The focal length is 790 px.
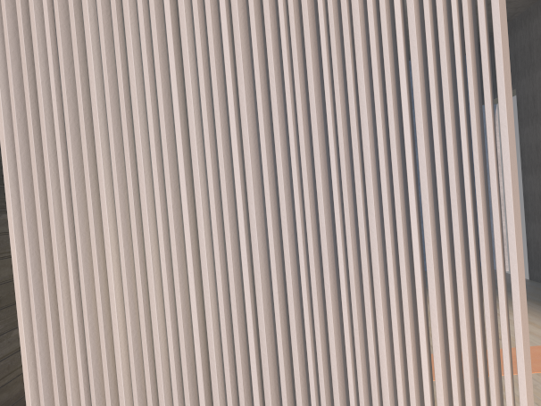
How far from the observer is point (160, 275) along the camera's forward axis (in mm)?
1743

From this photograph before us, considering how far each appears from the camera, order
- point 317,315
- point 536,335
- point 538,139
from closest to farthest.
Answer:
point 317,315 → point 536,335 → point 538,139

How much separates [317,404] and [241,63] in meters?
0.76

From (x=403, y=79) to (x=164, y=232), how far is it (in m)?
0.61

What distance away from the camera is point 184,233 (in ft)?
5.76

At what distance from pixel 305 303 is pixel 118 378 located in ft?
1.47

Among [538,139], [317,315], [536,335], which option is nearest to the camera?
[317,315]

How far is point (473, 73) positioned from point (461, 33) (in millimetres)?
97

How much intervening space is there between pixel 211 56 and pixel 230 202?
0.32 m

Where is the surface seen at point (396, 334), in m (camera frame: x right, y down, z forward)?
(0.27, 0.29, 1.72)

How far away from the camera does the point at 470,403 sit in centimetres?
172

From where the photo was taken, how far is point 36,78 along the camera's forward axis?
68.1 inches

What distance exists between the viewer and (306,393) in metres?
1.74

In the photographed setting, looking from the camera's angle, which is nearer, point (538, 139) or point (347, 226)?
point (347, 226)

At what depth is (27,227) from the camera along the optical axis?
5.67ft

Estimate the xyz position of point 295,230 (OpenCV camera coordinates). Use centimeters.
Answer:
(5, 6, 175)

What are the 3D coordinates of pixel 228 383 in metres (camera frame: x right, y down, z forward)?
(-0.09, 0.40, 1.72)

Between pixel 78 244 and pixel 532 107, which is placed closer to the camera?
pixel 78 244

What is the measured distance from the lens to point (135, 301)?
68.6 inches

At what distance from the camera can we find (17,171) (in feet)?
5.73

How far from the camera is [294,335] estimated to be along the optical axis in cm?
172

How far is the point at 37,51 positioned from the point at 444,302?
3.43 ft

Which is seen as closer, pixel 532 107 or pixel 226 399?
pixel 226 399
